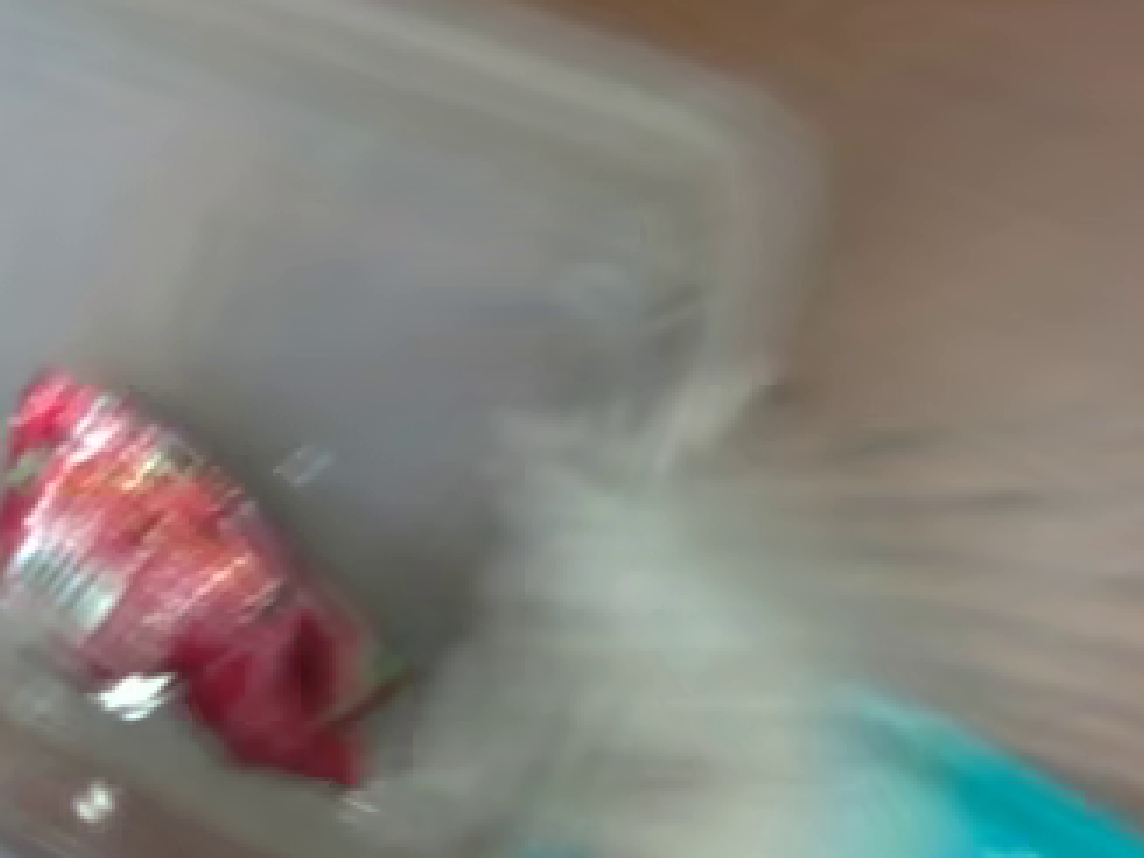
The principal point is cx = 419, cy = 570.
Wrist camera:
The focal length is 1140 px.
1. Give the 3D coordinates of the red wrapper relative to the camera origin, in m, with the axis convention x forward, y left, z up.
(0.306, 0.073, -0.001)
